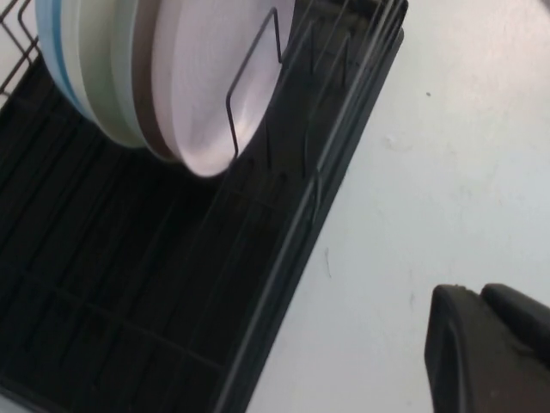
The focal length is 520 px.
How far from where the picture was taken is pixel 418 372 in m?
0.377

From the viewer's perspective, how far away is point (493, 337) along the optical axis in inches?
3.43

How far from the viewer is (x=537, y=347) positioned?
8.5 centimetres

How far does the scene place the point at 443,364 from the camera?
0.102m

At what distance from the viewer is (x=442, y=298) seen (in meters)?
0.108

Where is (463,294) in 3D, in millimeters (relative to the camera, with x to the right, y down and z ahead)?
(38, 17, 107)

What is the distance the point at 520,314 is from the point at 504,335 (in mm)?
11

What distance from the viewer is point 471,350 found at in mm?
82

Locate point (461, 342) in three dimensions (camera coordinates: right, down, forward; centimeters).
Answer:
(3.0, 2.1, 8.5)

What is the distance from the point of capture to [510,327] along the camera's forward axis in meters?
0.093

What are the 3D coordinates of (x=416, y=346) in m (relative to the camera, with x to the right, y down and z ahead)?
(0.102, 0.098, 0.383)

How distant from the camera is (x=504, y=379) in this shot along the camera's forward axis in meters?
0.073

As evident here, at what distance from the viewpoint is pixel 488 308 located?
100 millimetres
